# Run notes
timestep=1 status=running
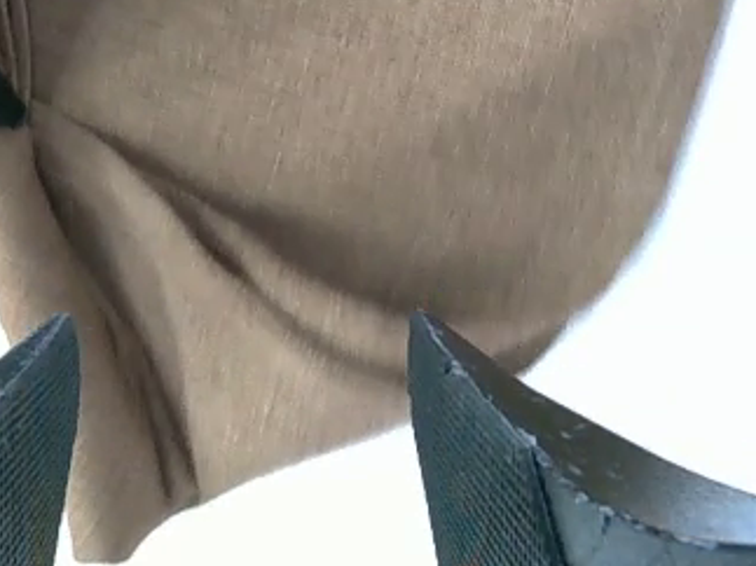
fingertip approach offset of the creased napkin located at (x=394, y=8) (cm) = 9.4
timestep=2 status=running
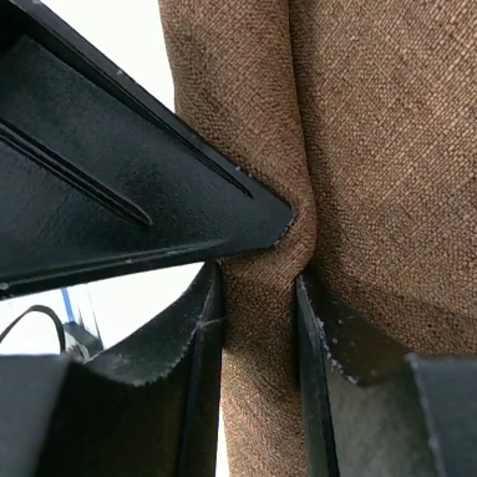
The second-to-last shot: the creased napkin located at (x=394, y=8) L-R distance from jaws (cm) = right by 3.7
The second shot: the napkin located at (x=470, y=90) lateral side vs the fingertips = right
